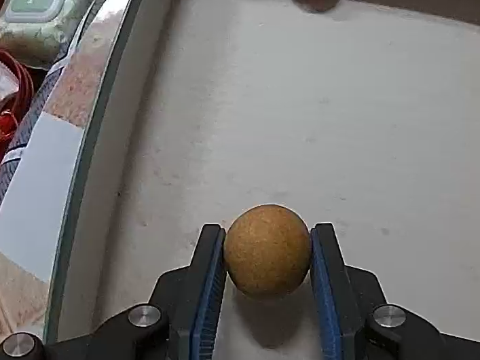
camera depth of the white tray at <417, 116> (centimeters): 15
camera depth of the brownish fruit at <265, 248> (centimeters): 11
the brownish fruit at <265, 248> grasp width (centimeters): 2
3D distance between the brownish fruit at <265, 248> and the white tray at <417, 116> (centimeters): 8
